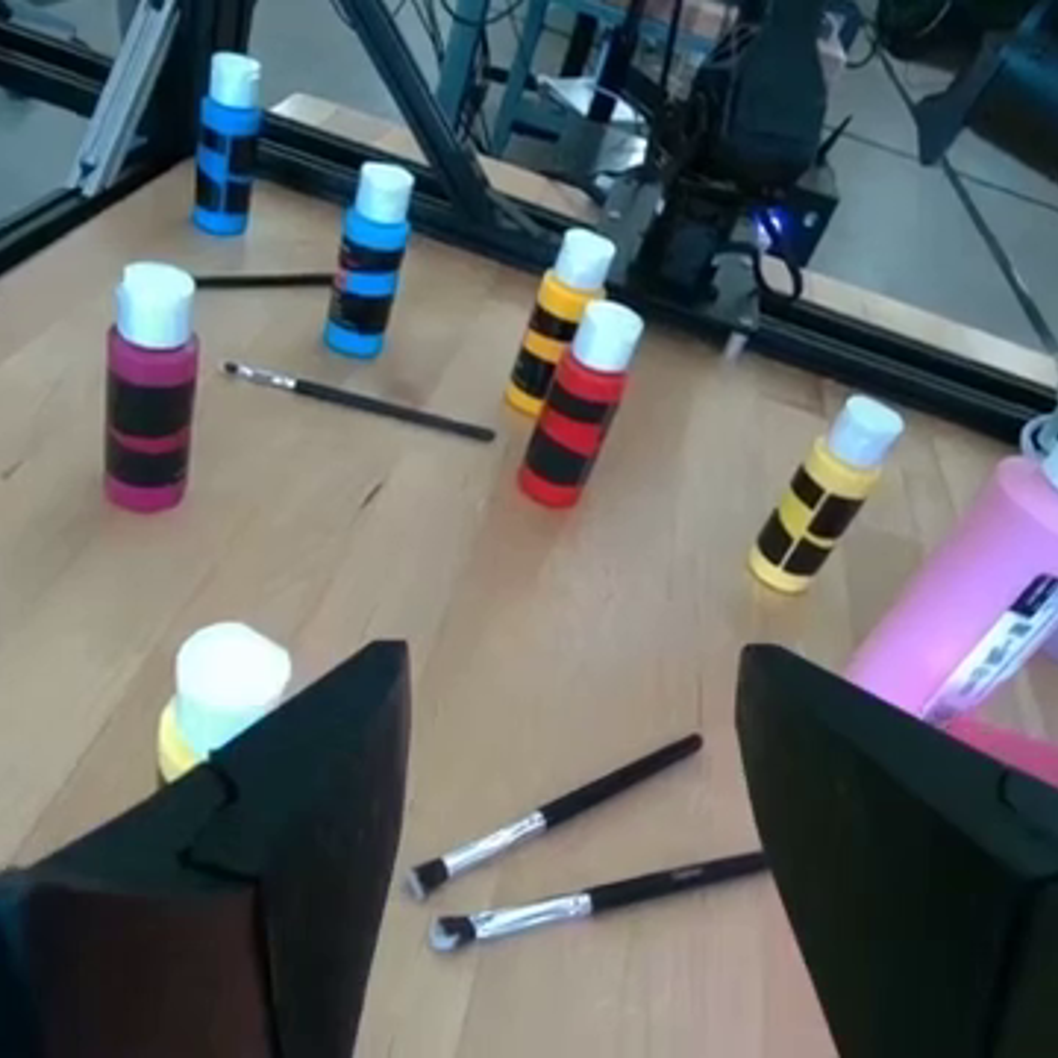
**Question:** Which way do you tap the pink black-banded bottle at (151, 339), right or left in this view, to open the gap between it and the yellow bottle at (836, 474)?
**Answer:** left

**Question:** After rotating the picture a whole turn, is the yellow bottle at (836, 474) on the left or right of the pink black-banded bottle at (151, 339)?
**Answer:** right

